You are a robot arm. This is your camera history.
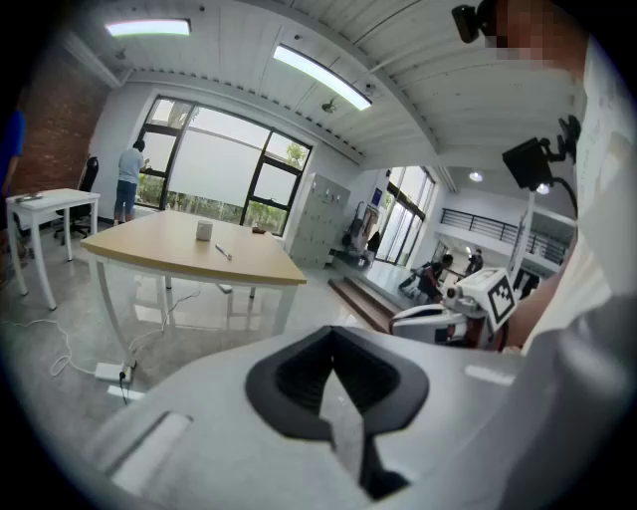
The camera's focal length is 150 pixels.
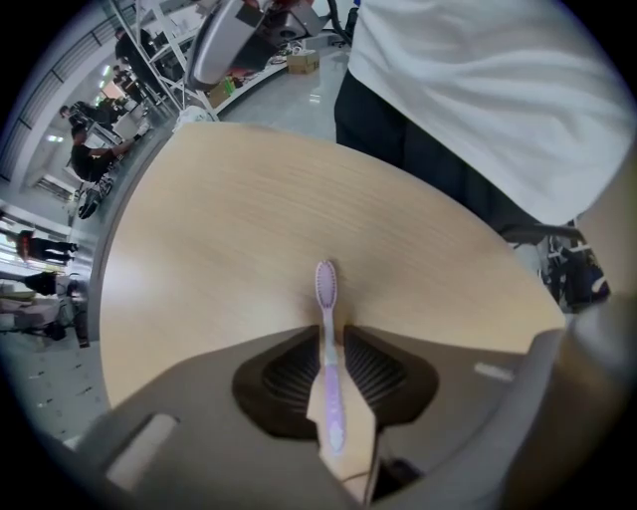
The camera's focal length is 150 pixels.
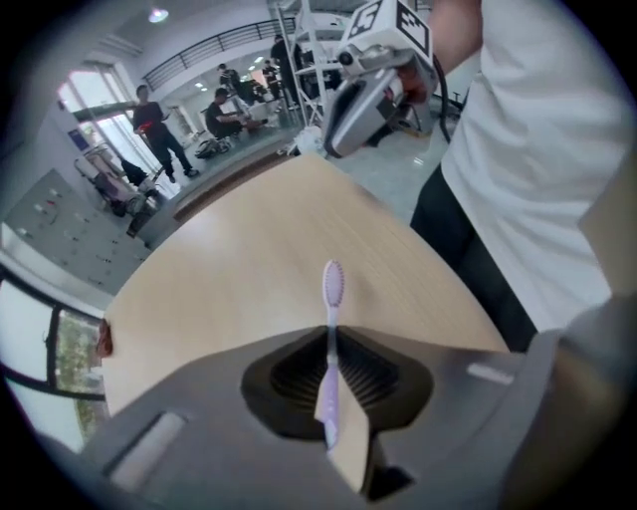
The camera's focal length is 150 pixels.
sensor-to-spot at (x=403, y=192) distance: 1.43 metres.
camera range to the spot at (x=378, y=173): 1.60 metres.
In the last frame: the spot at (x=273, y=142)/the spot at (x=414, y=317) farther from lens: The spot at (x=273, y=142).
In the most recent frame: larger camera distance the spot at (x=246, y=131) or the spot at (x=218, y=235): The spot at (x=246, y=131).
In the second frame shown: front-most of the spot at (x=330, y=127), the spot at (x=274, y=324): The spot at (x=274, y=324).
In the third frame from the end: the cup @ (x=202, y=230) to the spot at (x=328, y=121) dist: 2.88 metres.
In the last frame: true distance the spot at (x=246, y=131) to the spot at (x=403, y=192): 2.98 metres.
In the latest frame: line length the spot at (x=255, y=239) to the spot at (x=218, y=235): 0.09 metres.
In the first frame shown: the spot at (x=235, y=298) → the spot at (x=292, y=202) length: 2.31 metres.
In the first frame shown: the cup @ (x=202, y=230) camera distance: 0.62 metres.
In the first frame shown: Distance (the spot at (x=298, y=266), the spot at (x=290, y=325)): 1.72 metres.
